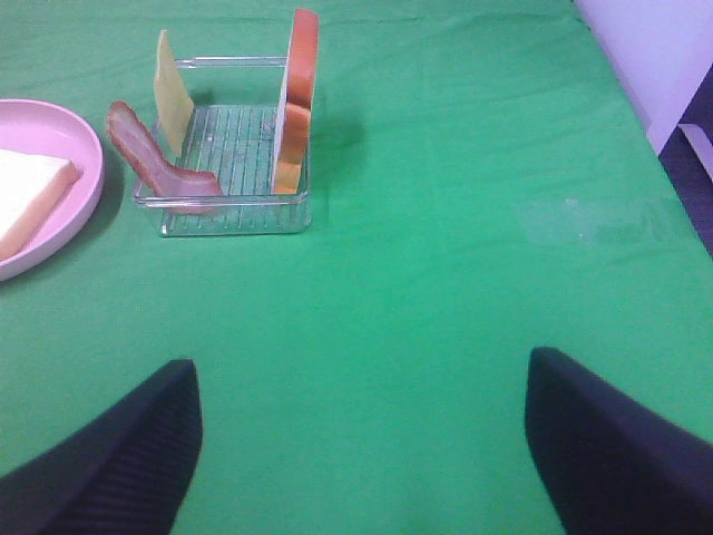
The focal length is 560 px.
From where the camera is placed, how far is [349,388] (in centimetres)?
37.6

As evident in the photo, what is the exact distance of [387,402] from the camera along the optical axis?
0.370 metres

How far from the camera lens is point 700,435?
0.357m

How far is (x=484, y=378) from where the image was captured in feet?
1.251

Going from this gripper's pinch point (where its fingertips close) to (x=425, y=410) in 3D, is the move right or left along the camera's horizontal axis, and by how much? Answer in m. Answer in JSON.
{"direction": "right", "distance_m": 0.045}

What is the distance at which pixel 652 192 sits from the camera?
50.0 cm

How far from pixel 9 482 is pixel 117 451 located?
0.014 m

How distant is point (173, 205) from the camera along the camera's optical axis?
437 millimetres

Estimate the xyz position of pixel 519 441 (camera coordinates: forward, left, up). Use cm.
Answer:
(35.4, -10.3, -12.2)

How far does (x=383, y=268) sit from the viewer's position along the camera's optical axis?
442 mm

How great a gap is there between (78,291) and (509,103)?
44.0cm

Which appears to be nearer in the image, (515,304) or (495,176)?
(515,304)

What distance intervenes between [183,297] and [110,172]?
16.1 centimetres

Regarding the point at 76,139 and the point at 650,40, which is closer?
the point at 76,139

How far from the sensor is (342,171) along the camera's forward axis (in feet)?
1.682

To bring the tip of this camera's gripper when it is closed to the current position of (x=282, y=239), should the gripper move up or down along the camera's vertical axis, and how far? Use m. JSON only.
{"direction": "up", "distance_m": 0.039}

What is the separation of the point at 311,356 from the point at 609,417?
315 millimetres

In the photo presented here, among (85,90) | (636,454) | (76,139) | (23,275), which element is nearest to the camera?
(636,454)

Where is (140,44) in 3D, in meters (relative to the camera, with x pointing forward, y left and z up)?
(0.636, 0.244, 0.231)

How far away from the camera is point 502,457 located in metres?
0.348

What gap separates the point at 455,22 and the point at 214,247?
425 millimetres

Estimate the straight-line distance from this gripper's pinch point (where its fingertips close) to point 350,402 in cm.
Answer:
25.9

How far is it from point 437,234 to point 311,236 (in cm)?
10.5

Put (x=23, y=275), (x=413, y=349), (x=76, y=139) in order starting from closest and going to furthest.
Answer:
(x=413, y=349)
(x=23, y=275)
(x=76, y=139)

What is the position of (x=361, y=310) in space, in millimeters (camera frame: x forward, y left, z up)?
(416, -4, -47)

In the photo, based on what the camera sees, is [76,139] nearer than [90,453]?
No

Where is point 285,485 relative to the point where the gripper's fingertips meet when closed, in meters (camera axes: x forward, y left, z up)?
(0.216, 0.043, -0.111)
